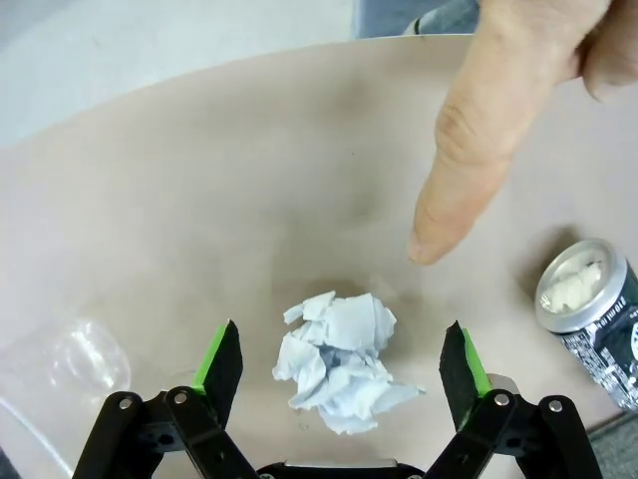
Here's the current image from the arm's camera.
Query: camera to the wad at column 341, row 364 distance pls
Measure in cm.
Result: About 14.1cm from the camera.
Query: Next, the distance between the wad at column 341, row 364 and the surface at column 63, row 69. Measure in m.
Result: roughly 1.257m
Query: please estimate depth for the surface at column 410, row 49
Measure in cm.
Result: About 13.8cm from the camera.
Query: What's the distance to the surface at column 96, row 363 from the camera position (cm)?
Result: The depth is 17.4cm.
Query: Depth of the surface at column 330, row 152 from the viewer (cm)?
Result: Roughly 14.9cm.
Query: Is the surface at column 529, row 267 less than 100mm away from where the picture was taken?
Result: no
